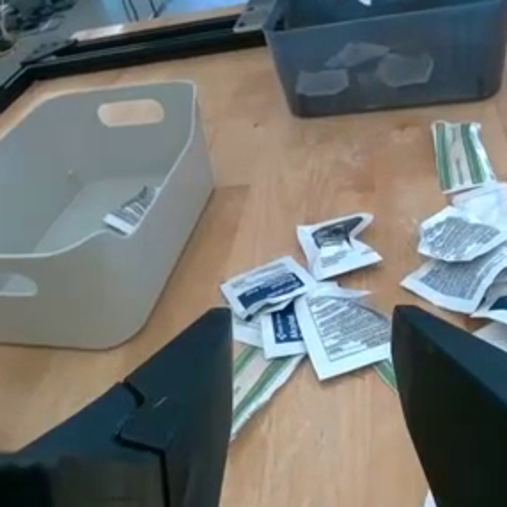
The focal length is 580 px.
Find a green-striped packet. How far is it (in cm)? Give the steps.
Position in the image: (465, 169)
Edges: (437, 159), (483, 146)
Apparent size = sqrt((483 - 437)^2 + (159 - 146)^2) = 48 px
Real size: about 3.4 cm
Distance from the camera = focal length * real size / apparent size = 580 * 3.4 / 48 = 41.1 cm
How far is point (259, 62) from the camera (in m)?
0.620
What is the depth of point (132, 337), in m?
0.333
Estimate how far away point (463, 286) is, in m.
0.295
